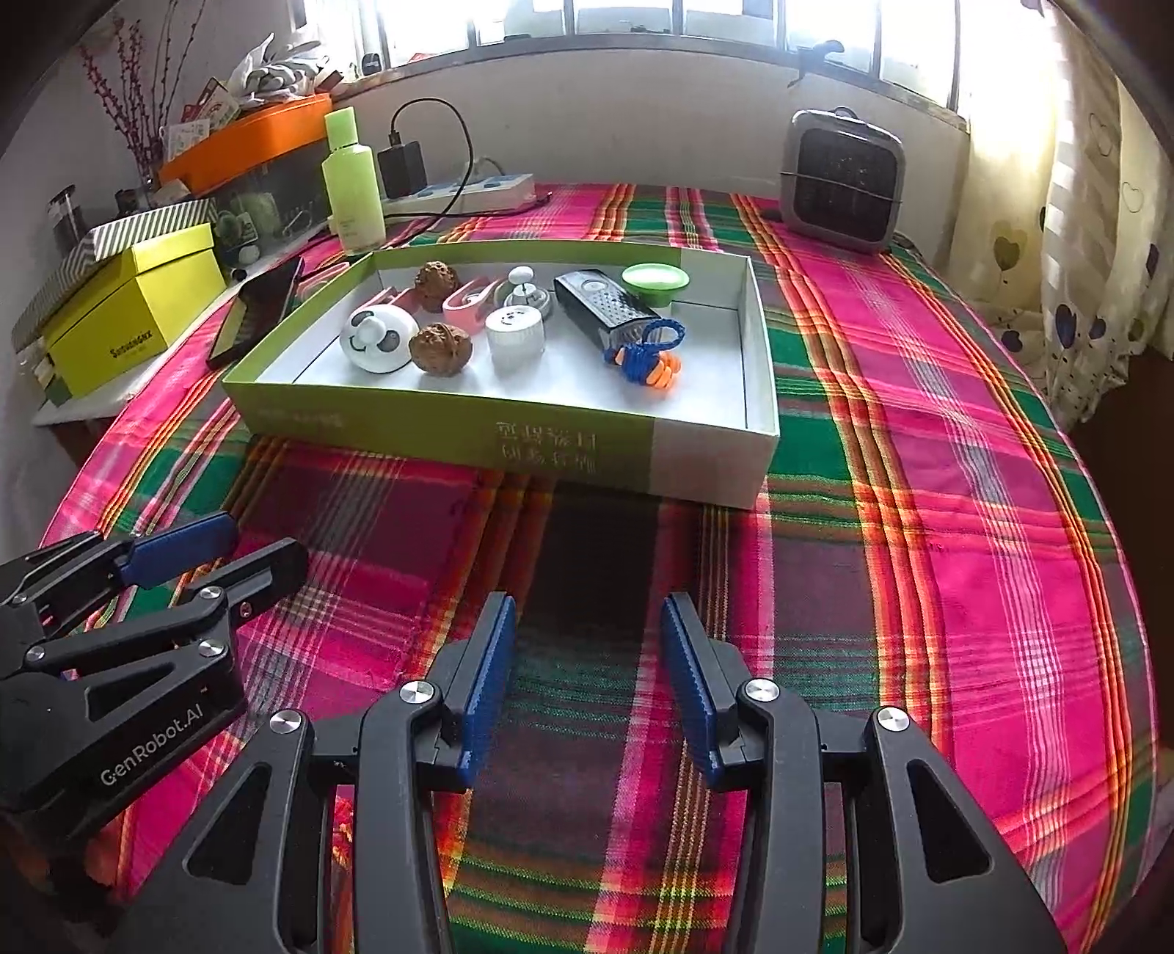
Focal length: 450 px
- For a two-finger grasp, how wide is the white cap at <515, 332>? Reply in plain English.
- The physical width of the white cap at <515, 332> comes out to 26 mm.
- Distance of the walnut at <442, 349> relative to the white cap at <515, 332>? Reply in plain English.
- As the crow flies, the white cap at <515, 332> to the walnut at <442, 349> is 34 mm.
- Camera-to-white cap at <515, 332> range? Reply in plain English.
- The white cap at <515, 332> appears at a camera distance of 192 mm.
